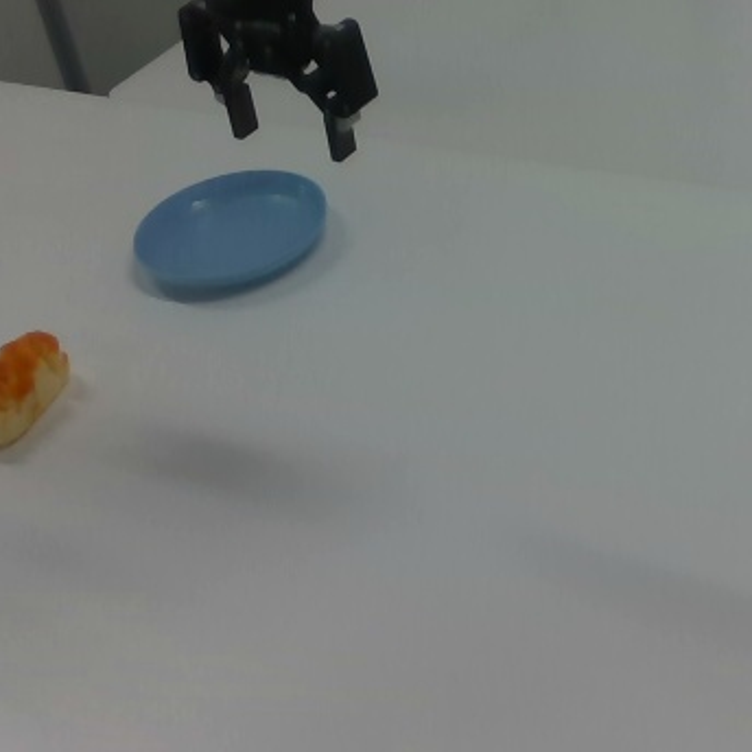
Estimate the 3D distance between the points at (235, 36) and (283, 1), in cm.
5.8
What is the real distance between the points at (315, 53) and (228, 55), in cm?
6.2
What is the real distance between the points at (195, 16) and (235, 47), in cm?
4.4
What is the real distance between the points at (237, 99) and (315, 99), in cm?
8.8
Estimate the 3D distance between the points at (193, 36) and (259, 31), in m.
0.065
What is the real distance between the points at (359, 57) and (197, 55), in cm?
13.5
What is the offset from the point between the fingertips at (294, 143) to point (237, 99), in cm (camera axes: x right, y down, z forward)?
-4.2, -3.2, 0.2
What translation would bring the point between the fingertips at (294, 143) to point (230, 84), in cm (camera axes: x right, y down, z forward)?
-4.3, -4.1, -1.4
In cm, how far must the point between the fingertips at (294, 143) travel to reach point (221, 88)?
6.4
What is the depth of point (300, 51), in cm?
89.3
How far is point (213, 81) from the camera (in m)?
0.955
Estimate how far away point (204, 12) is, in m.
0.931
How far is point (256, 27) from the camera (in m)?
0.901
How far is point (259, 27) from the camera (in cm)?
90.0
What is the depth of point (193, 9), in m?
0.930
